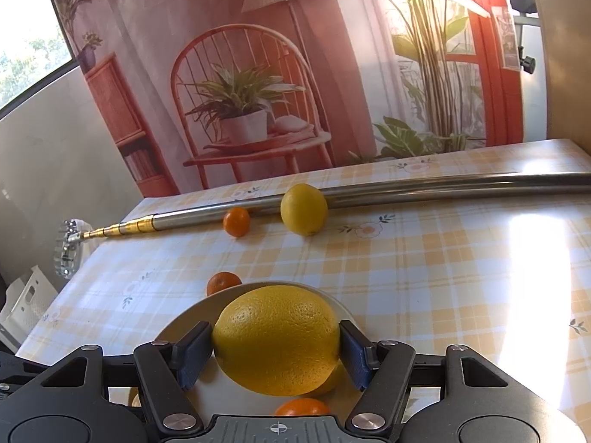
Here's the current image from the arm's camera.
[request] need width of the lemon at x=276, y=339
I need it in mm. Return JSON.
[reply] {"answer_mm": 49}
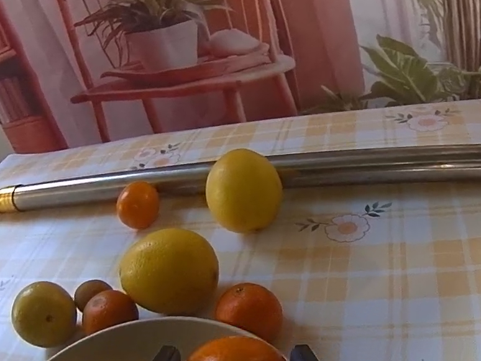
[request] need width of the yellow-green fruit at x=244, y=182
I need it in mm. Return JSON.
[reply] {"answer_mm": 55}
